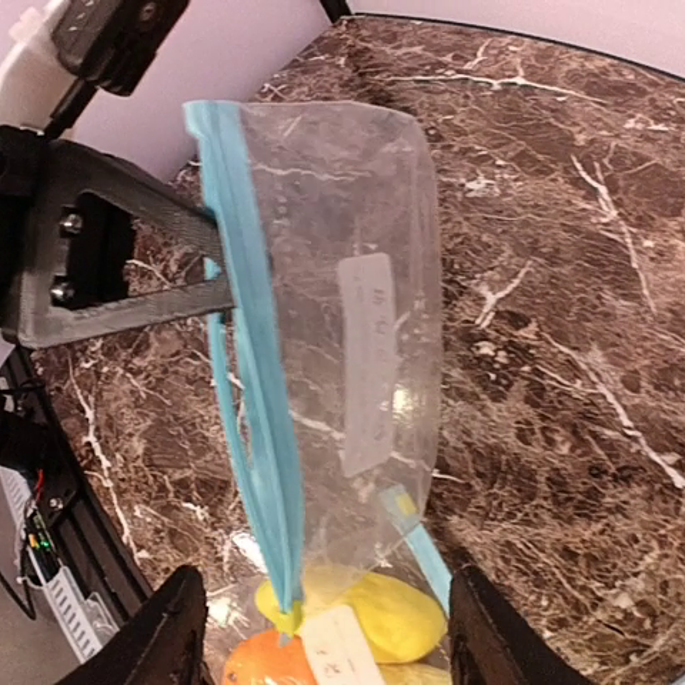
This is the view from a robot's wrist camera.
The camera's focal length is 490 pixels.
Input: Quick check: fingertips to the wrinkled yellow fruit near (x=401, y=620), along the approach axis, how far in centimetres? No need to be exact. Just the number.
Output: 9
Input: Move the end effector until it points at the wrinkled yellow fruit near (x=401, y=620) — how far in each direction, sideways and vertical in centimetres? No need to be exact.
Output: right 4 and down 16
